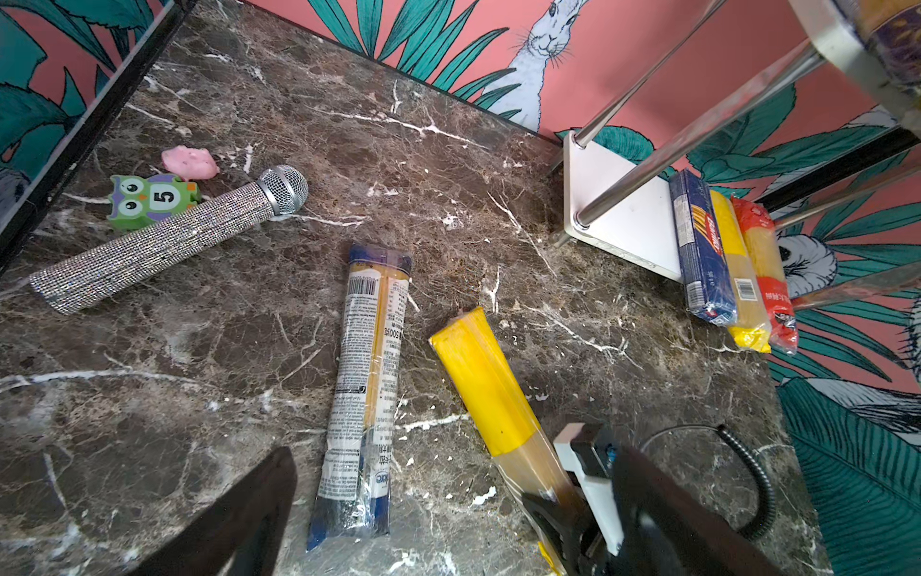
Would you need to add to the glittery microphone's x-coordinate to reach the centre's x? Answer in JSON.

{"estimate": "yes"}

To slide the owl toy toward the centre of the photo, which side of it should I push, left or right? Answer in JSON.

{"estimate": "left"}

